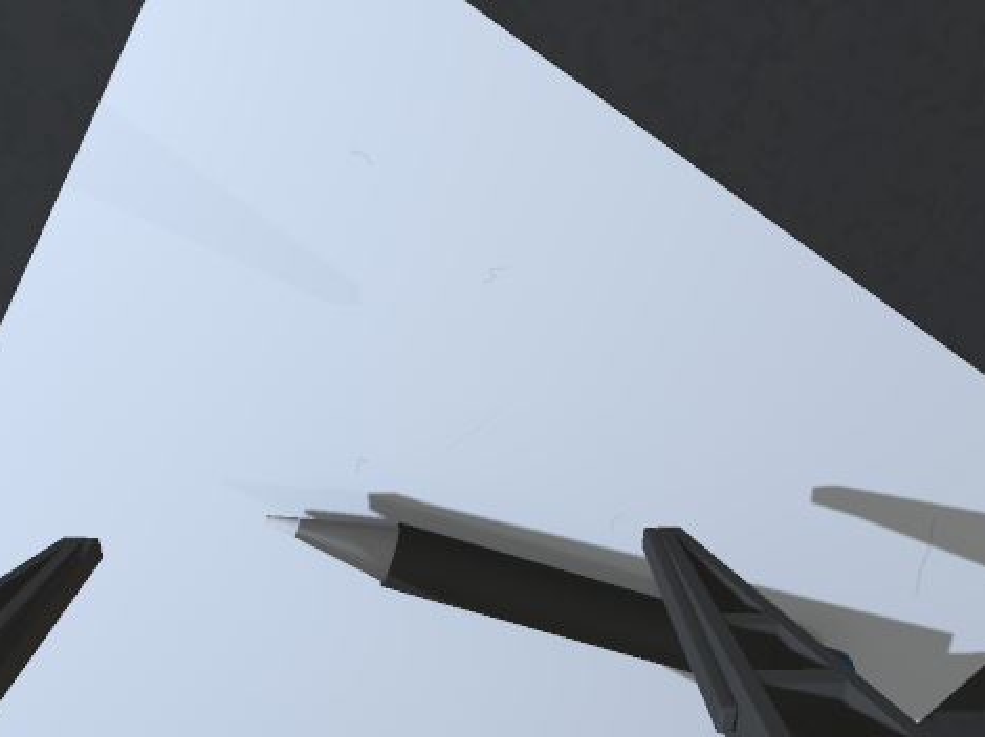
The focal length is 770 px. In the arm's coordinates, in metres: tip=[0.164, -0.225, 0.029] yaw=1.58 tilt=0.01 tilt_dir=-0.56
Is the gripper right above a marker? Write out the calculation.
Marker: at (501, 587)
Spot straight below the gripper: (392, 429)
Error right in the picture ≈ 0.024 m
Error up in the picture ≈ -0.032 m
Picture right, in the arm's axes = (cos(yaw), sin(yaw)) = (cos(1.58), sin(1.58)) = (-0.009, 1.000)
Picture up, in the arm's axes = (-sin(yaw), cos(yaw)) = (-1.000, -0.009)
Move = error right * picture right + error up * picture up = 0.024 * (-0.009, 1.000) + (-0.032) * (-1.000, -0.009) = (0.032, 0.024) m
Goal = tip + move = (0.164, -0.225) + (0.032, 0.024) = (0.196, -0.201) m
Distance to move = sqrt(0.032^2 + 0.024^2) = 0.040 m
Lined up (within 0.02 m)? 0.040 >= 0.02, so no
